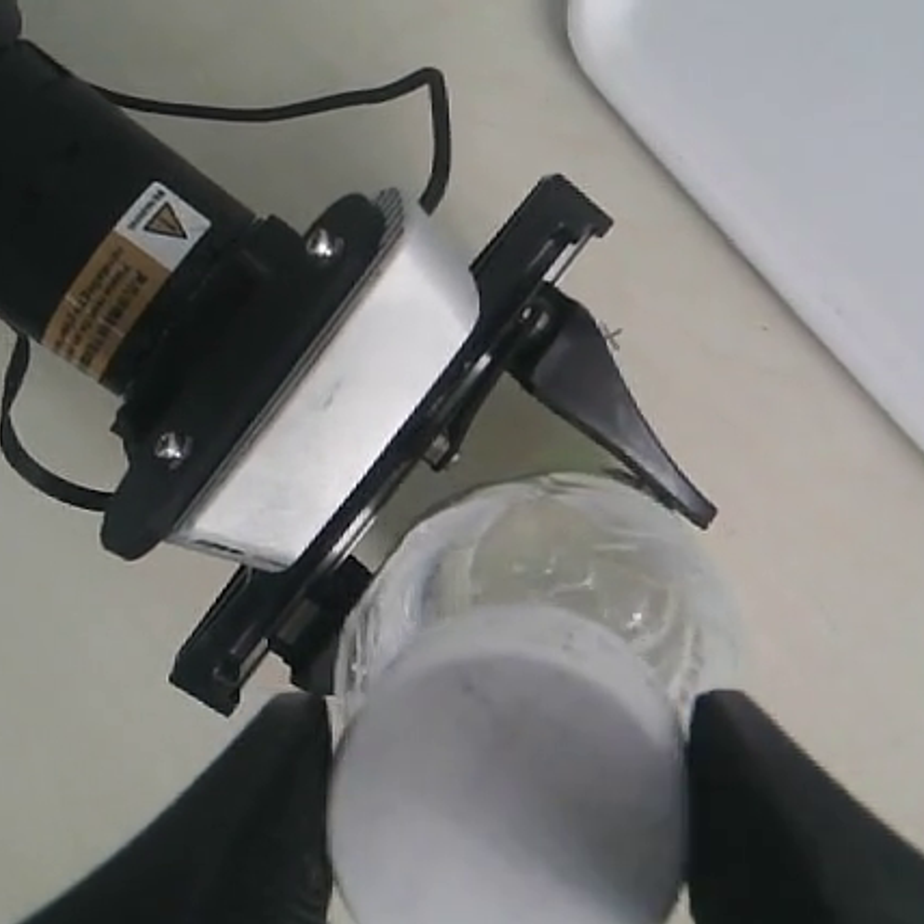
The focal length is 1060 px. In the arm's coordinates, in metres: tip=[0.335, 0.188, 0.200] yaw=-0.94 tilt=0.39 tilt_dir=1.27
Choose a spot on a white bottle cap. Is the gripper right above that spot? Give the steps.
White bottle cap: at (510, 786)
Spot straight below the gripper: (514, 776)
Error right in the picture ≈ 0.002 m
Error up in the picture ≈ 0.003 m
Picture right, in the arm's axes = (cos(yaw), sin(yaw)) = (cos(-0.94), sin(-0.94)) = (0.590, -0.808)
Picture up, in the arm's axes = (-sin(yaw), cos(yaw)) = (0.808, 0.590)
Move = error right · picture right + error up · picture up = 0.002 · (0.590, -0.808) + 0.003 · (0.808, 0.590) = (0.004, 0.000) m
New position = tip + move = (0.335, 0.188) + (0.004, 0.000) = (0.339, 0.188) m
Length of the move = √(0.004² + 0.000²) = 0.004 m
Lined up (within 0.02 m)? 0.004 < 0.02, so yes
